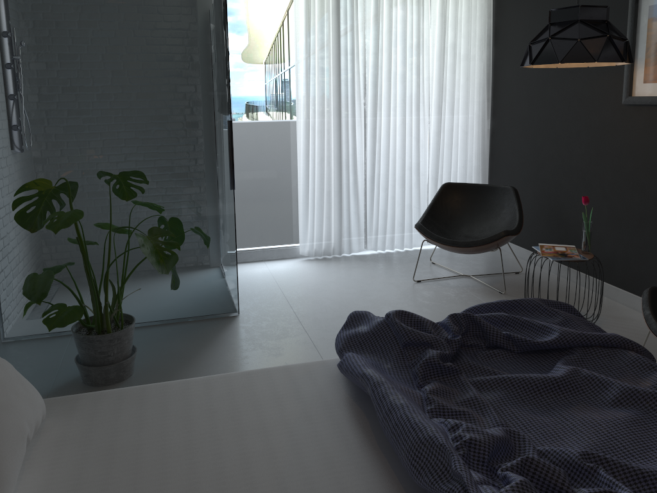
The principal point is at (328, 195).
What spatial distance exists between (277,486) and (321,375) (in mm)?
591

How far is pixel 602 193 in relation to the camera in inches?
156

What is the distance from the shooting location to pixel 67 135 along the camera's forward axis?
10.8ft

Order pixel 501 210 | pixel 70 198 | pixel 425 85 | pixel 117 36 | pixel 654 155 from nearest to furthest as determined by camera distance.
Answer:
pixel 70 198
pixel 117 36
pixel 654 155
pixel 501 210
pixel 425 85

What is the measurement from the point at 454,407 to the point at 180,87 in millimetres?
2522

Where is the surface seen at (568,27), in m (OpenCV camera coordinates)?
(1.32, -0.93, 3.13)

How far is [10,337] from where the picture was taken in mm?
3370

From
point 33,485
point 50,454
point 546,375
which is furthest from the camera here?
point 546,375

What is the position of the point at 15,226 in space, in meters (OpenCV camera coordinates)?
(-1.81, 0.18, 3.28)

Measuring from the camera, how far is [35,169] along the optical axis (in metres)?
3.26

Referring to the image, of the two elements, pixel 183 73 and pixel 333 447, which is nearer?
pixel 333 447

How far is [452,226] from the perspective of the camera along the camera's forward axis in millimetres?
4585

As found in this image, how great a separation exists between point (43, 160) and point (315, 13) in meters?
2.47

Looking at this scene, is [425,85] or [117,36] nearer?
[117,36]

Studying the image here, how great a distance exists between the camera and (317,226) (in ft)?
16.4

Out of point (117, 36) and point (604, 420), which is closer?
point (604, 420)

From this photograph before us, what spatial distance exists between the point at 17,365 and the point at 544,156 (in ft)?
12.9

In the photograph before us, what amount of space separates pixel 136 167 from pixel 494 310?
7.43ft

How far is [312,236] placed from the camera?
4.97m

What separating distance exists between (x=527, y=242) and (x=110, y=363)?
11.4 feet

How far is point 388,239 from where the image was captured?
5.20 metres

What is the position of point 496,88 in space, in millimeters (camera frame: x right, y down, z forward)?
(1524, -972, 5149)

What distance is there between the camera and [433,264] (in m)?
4.78
